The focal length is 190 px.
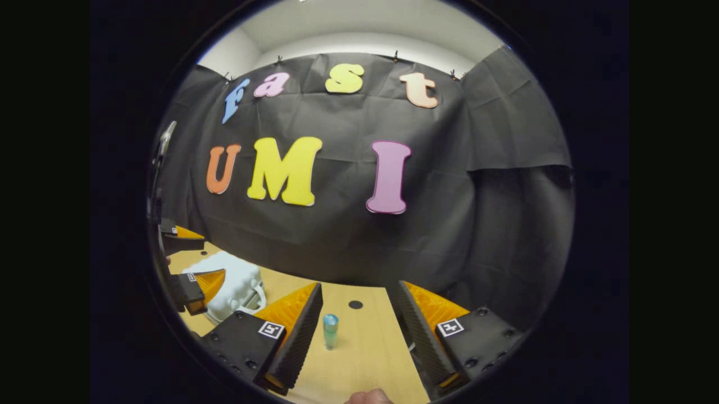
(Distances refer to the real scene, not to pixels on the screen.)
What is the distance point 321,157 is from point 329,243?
43.4 centimetres

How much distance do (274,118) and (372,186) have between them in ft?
2.113

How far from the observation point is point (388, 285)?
834 millimetres

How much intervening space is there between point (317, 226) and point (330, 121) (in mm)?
553

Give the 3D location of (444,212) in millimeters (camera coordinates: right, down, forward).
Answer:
(425, -38, 797)

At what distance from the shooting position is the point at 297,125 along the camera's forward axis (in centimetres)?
74.4

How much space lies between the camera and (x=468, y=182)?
31.07 inches

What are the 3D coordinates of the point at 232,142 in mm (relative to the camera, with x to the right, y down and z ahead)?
(-685, -490, 791)

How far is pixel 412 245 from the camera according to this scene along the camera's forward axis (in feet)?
2.655

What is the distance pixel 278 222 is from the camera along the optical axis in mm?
802

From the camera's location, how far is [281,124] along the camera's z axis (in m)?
0.748

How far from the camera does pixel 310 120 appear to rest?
0.743 m

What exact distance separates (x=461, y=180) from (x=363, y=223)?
1.778ft

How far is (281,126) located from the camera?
750mm

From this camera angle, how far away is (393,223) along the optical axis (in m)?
0.790

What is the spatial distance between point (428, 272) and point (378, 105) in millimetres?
961

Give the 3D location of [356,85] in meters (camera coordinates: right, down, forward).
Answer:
(0.012, -0.816, 0.742)

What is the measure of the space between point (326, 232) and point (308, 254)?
0.159m
